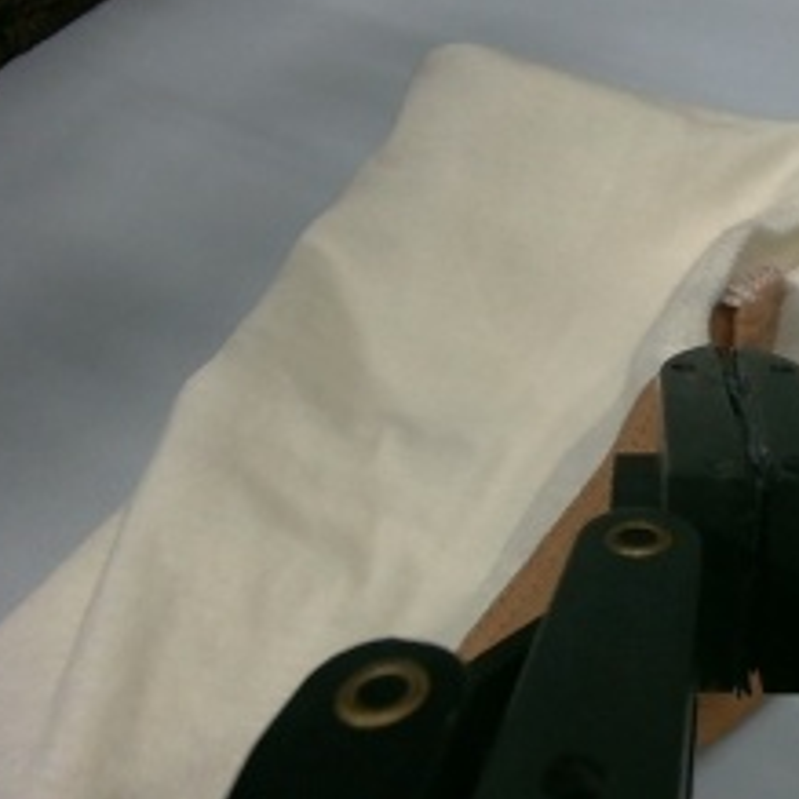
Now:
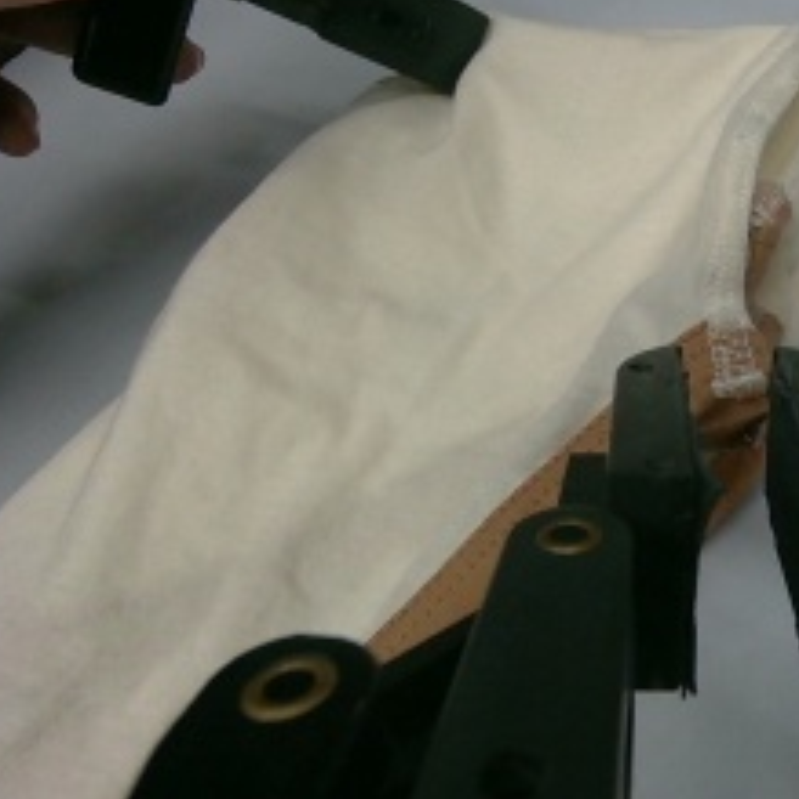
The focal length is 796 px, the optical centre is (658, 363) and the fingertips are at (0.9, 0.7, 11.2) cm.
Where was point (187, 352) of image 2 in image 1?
[187, 484]
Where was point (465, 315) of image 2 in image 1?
[489, 438]
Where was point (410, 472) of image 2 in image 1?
[437, 624]
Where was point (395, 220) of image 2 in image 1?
[408, 330]
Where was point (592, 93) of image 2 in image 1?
[628, 178]
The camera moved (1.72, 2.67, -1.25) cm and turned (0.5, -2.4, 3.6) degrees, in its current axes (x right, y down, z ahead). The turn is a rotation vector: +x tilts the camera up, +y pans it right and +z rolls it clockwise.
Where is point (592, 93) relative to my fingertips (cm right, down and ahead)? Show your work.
Match in image 1: (628, 178)
Lens distortion: small
Without the rotation = (628, 178) rotated by (-0.5, 2.4, -3.6) degrees = (650, 187)
Disparity in y = 187 - 93 = 94 px
Pixels from centre = 187 - 363 = -176 px
Depth = (focal length * move down - pixels from centre * move ahead) / disparity = (796 * 2.67 - (-176) * (-1.25)) / 94 = (2125.32 - 220) / 94 = 1905.32 / 94 = 20.3 cm
Right of the camera = (x - centre x) * depth / focal length = (592 - 658) * 20.3 / 796 = -1.7 cm
Down from the camera = (y - centre y) * depth / focal length = (93 - 363) * 20.3 / 796 = -6.9 cm
From the fingertips = (right, down, depth) - fingertips = (-1.7, -6.9, 20.3) - (0.9, 0.7, 11.2) = (-2.6, -7.6, 9.1) cm
Is that point where the fingertips would close? no
